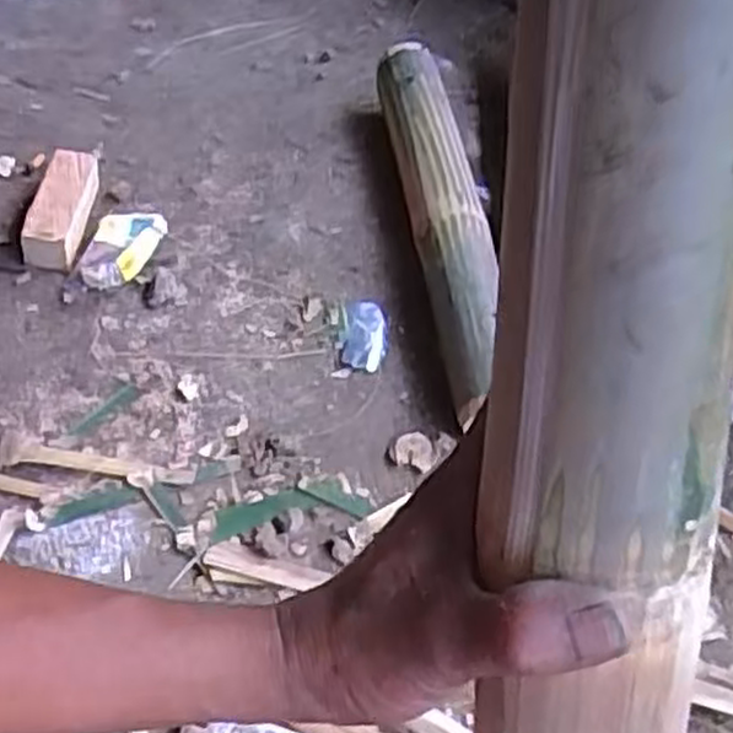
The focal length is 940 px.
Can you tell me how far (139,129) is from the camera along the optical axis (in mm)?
1131

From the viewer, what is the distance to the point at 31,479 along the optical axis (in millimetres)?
764

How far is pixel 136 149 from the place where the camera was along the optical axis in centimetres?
110.1

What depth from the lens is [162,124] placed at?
1.145m

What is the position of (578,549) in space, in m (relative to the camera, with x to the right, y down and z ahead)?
(0.059, 0.052, 0.266)

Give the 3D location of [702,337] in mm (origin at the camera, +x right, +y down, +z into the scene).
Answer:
(86, -7, 254)

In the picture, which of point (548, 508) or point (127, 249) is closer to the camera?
point (548, 508)

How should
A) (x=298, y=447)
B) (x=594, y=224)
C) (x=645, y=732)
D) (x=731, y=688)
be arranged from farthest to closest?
(x=298, y=447) → (x=731, y=688) → (x=645, y=732) → (x=594, y=224)

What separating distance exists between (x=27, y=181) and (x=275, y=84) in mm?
368

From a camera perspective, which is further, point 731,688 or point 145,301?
point 145,301

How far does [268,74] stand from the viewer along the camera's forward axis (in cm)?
124.8

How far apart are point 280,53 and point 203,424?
0.682 metres

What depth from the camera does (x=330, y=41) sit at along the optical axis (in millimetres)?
1341

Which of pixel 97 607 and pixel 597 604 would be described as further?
pixel 97 607

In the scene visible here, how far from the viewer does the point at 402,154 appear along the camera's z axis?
102.8cm

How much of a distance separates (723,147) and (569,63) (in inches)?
1.70

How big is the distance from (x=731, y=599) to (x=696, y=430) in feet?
1.772

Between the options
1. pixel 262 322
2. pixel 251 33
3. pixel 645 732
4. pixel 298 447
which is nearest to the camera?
pixel 645 732

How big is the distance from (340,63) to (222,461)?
669 mm

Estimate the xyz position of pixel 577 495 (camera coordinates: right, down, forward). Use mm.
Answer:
(58, 36, 264)

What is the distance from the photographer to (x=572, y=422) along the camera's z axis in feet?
0.864

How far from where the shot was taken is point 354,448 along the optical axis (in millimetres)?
808

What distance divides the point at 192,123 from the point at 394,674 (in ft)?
3.214
